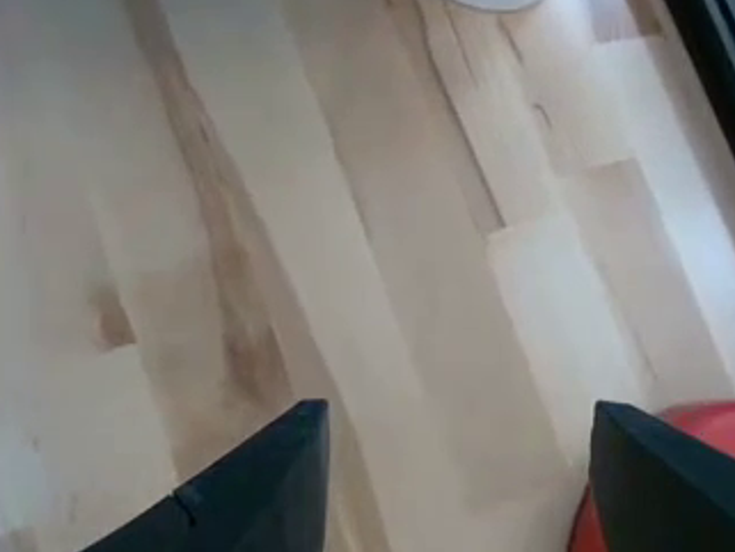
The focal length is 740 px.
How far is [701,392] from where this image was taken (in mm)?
300

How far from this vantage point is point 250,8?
0.290 m

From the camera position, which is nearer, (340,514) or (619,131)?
(340,514)

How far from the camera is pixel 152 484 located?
0.768ft

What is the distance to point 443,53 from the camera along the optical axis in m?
0.309

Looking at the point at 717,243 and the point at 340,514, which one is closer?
the point at 340,514

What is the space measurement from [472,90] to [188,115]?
114mm

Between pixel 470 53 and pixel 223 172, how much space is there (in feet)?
0.386

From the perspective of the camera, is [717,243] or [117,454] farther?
[717,243]

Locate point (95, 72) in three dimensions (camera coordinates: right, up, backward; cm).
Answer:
(-9.4, 7.0, -26.6)

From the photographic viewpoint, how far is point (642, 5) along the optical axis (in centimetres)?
34.8

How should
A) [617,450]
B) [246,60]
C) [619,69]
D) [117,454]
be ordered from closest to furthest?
1. [617,450]
2. [117,454]
3. [246,60]
4. [619,69]

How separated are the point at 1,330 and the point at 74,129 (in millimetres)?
72

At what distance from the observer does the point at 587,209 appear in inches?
12.15

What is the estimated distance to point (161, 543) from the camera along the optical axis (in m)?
0.065

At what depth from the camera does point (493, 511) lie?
0.262 meters

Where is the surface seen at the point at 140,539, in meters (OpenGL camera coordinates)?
(-0.020, -0.023, -0.065)

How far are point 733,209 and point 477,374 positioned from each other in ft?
0.500

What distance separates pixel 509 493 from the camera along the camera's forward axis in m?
0.265

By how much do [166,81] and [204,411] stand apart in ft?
0.387

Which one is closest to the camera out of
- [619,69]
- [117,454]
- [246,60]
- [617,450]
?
[617,450]

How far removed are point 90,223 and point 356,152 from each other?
9.8 centimetres

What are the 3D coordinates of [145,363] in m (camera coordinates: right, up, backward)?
(-0.072, -0.028, -0.244)
